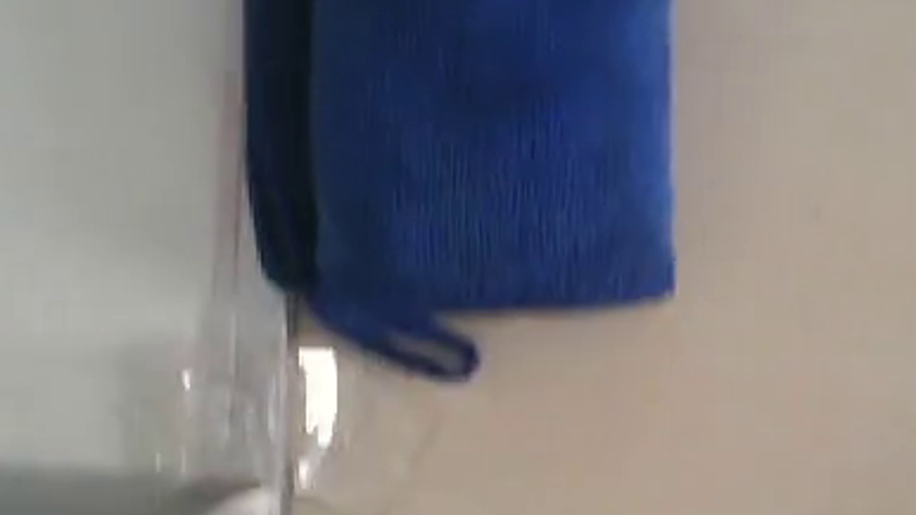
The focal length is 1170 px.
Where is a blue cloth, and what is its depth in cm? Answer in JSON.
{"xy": [463, 36], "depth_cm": 19.6}
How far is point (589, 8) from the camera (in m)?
0.20
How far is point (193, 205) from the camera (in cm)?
23.0
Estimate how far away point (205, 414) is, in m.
0.23
